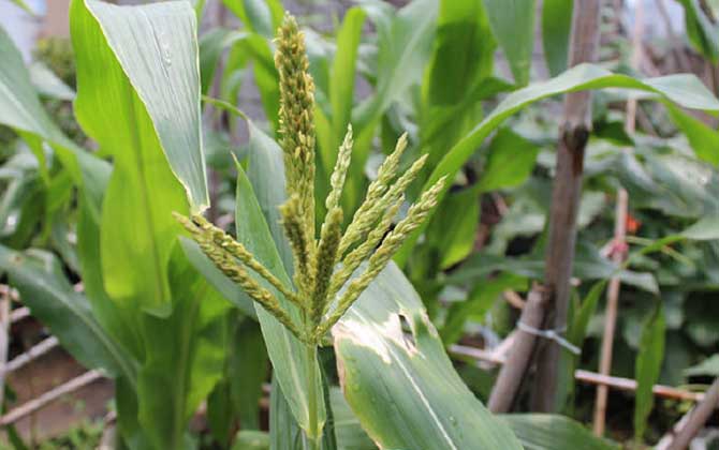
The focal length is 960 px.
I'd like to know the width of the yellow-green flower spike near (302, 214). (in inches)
Close to 8.5 inches.
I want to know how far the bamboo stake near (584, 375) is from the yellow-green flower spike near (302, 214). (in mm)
I'd say 1104 millimeters.
